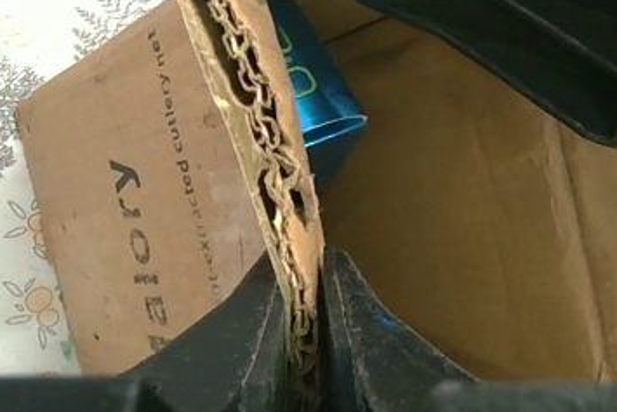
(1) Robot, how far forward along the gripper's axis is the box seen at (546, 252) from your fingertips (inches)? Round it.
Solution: 2 in
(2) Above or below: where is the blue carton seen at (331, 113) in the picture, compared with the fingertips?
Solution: above
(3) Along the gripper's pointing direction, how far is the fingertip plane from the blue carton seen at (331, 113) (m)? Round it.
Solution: 0.06 m
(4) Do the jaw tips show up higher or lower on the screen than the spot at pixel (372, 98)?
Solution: lower
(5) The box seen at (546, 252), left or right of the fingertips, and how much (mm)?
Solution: right by 79 mm
